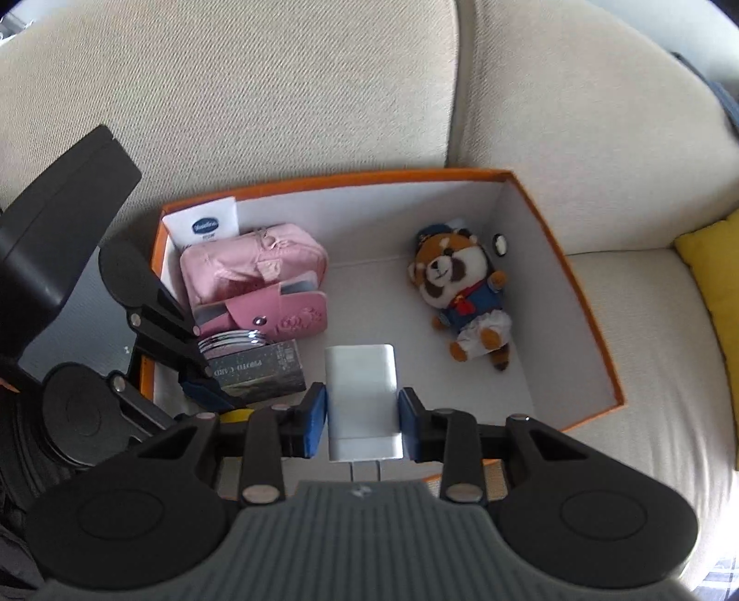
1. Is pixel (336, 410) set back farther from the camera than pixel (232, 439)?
yes
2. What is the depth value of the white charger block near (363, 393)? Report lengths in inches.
about 4.8 in
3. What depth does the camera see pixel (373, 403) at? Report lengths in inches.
about 4.8 in
